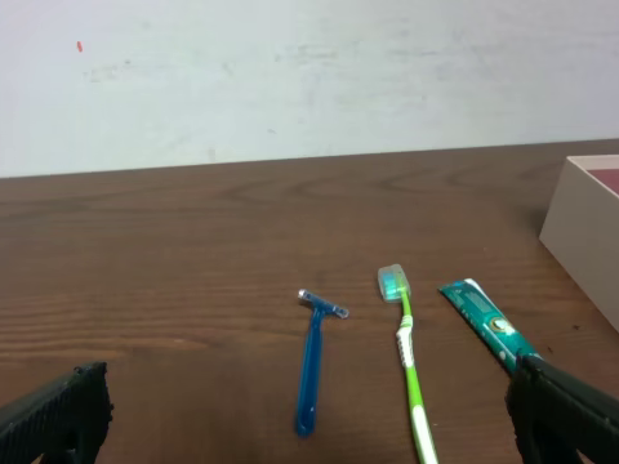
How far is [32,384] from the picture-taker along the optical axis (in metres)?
0.292

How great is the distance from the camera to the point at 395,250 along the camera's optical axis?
42.4 centimetres

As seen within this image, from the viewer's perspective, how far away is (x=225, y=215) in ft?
1.591

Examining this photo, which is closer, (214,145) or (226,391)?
(226,391)

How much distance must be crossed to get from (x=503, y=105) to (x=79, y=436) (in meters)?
0.654

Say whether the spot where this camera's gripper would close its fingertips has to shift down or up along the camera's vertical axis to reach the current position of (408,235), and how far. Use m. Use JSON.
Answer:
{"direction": "up", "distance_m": 0.031}

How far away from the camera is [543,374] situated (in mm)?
82

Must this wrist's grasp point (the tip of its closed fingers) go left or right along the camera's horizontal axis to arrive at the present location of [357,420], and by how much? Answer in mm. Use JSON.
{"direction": "right", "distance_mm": 34}

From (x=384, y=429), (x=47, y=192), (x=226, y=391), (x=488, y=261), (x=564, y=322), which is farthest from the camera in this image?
(x=47, y=192)

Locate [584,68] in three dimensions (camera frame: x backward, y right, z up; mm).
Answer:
(-589, 385, 229)

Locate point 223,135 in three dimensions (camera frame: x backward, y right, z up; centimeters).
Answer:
(-58.4, -12.0, 13.5)

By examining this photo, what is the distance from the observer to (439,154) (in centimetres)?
62.8

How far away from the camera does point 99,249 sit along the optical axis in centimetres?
43.3

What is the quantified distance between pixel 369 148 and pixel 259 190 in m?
0.187

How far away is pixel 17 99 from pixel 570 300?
0.663 m

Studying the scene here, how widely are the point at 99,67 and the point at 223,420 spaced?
46.2 centimetres

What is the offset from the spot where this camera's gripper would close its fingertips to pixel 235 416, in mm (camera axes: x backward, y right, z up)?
(-175, -45, -86)

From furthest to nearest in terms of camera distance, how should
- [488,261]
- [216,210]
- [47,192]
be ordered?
[47,192]
[216,210]
[488,261]

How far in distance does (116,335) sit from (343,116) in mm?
408

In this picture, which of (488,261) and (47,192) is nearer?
(488,261)

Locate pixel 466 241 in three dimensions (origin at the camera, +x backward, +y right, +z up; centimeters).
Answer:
(-43.6, 16.2, -1.0)

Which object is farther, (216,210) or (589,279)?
(216,210)

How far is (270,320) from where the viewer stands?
1.127 ft

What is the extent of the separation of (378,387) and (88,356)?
218mm

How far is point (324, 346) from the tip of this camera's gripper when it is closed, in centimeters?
23.2

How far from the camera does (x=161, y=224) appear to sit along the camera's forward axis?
0.471m

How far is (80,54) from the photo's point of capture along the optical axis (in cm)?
50.7
